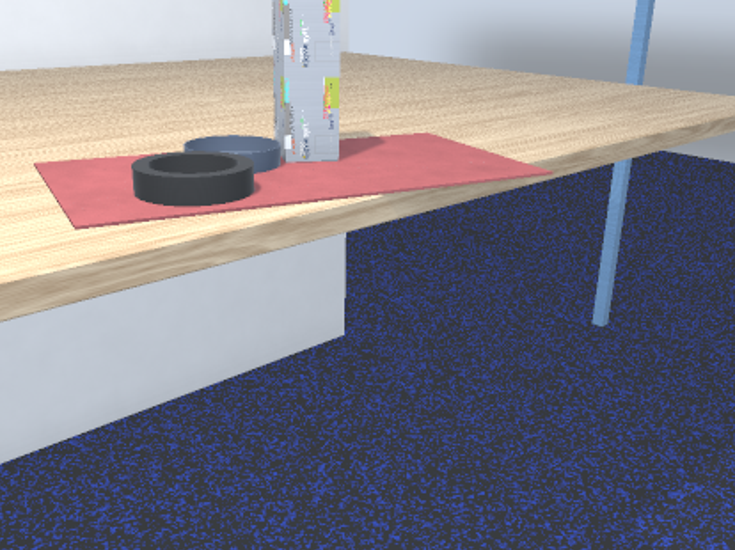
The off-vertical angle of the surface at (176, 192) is 0 deg.
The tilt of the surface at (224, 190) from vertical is 0 deg.
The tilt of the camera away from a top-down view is 69 deg.
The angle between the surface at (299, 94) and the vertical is 0 deg.
